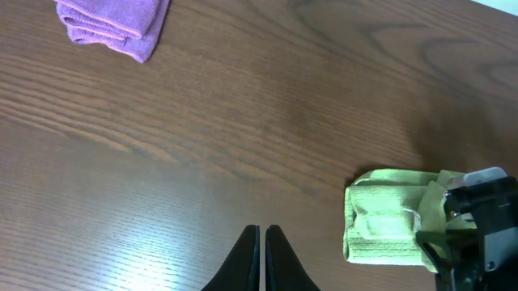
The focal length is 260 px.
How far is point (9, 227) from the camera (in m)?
0.30
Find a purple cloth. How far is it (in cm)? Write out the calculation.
Location: (119, 23)
Endpoints: (67, 31), (159, 31)
Apparent size = 159 - 67 = 92 px
Physical size ≈ 10.6 cm
Distance = focal length × physical size / apparent size = 260 × 10.6 / 92 = 30.0 cm
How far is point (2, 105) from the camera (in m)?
0.31
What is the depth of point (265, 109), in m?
0.35
